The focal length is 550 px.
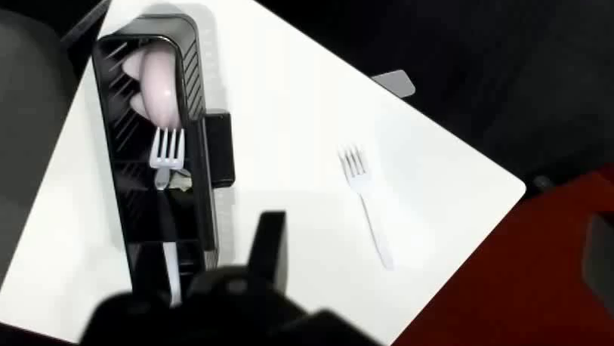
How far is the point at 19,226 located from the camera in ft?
2.736

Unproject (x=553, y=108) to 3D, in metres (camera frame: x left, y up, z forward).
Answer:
(-0.577, 0.151, 1.270)

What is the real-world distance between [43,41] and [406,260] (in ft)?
1.840

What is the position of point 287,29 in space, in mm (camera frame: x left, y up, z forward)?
(17, 130, 501)

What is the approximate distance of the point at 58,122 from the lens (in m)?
0.785

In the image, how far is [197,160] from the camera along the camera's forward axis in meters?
0.432

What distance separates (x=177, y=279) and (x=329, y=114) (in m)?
0.209

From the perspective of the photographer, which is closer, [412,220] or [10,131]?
[412,220]

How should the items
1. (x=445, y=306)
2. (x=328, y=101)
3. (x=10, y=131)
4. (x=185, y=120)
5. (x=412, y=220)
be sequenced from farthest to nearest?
(x=445, y=306)
(x=10, y=131)
(x=412, y=220)
(x=328, y=101)
(x=185, y=120)

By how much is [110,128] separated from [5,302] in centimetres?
28.1

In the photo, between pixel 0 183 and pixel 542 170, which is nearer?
pixel 0 183

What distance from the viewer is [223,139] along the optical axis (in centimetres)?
52.5

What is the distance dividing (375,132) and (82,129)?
0.277 metres

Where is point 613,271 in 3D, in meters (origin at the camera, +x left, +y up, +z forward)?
(-0.080, -0.026, 0.141)

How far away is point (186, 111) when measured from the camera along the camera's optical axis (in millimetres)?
416

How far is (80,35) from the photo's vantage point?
920mm

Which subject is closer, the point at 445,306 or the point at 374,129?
the point at 374,129

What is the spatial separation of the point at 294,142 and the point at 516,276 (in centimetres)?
64.3

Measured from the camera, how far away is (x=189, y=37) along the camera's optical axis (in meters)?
0.459

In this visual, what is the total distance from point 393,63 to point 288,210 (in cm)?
70.0

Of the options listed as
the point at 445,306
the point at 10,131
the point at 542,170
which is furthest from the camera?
the point at 542,170

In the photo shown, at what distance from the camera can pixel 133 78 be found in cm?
44.9

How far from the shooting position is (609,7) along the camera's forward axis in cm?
118.4
